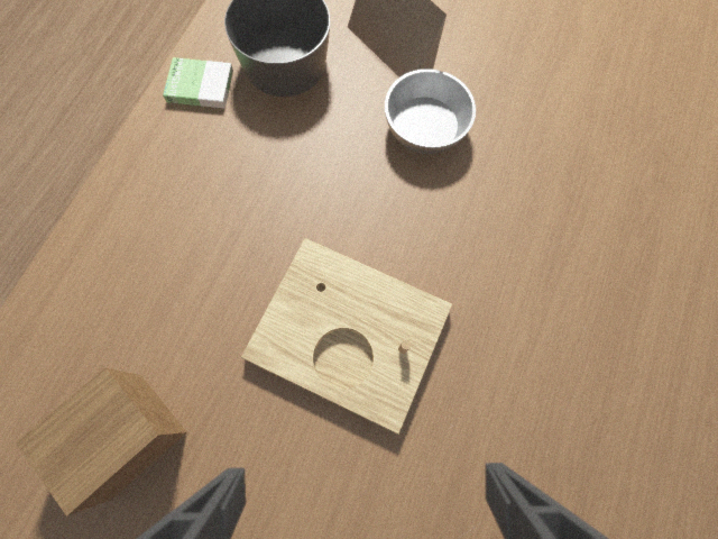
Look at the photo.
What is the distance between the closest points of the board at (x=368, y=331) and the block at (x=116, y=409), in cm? 7.4 centimeters
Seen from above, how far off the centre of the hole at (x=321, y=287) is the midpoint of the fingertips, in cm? 13.1 centimeters
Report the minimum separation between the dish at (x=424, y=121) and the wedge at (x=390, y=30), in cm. 1.1 centimeters
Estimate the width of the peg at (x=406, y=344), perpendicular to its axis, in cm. 0.8 centimeters
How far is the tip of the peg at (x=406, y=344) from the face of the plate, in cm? 2.5 centimeters
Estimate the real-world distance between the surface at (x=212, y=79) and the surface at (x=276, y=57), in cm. 7.3 centimeters
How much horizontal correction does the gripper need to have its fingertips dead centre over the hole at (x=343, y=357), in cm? 6.6 centimeters
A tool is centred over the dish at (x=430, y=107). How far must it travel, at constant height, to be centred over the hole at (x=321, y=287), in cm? 20.7 centimeters
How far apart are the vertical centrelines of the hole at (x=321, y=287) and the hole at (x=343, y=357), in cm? 6.6 centimeters
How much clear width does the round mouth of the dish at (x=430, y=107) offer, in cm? 8.4 centimeters
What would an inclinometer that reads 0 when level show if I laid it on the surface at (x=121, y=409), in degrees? 0 degrees
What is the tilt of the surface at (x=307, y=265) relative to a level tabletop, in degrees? 0 degrees
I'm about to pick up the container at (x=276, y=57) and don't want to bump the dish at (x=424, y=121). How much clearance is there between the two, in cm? 7.6 centimeters
